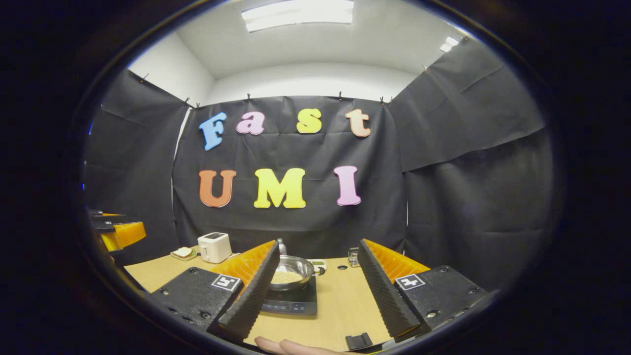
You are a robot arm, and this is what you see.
(1) What's the depth to the surface at (318, 129)?
Solution: 116.7 centimeters
(2) What is the distance between the camera and the surface at (239, 160)?
Solution: 107.5 centimeters
(3) dist the surface at (239, 160) to the surface at (233, 77)?
Solution: 175.5 centimeters
(4) does the surface at (195, 134) exceed 200 centimeters in distance from the camera
Reply YES or NO.
Solution: NO
(5) Can you see whether the surface at (381, 136) or the surface at (233, 77) is farther from the camera?
Solution: the surface at (233, 77)
(6) How far does the surface at (393, 124) lie from the point of view of this shot?
Solution: 114.0 centimeters
(7) the depth at the surface at (321, 102)?
Solution: 119.2 centimeters
